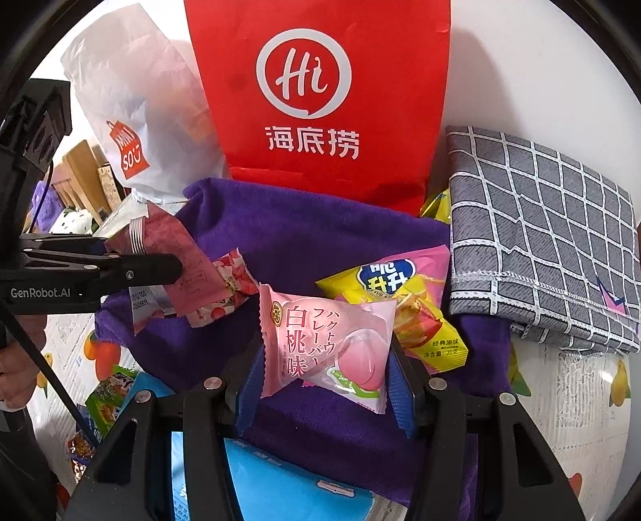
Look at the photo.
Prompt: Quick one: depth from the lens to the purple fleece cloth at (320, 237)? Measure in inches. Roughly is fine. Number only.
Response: 10

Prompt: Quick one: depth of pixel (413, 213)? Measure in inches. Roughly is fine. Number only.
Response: 9

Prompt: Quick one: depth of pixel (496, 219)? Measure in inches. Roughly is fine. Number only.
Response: 7

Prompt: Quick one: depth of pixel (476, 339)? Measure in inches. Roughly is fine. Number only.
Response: 6

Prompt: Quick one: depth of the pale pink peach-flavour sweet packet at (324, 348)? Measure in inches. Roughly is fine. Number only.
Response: 4

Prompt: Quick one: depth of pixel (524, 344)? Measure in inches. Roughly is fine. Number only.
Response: 6

